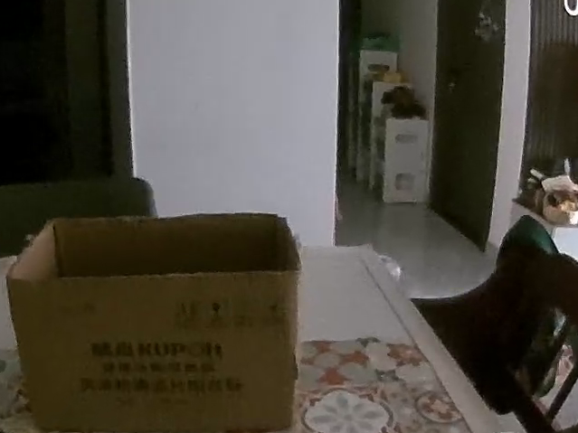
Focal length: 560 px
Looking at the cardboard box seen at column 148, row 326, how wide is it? 22.3 centimeters
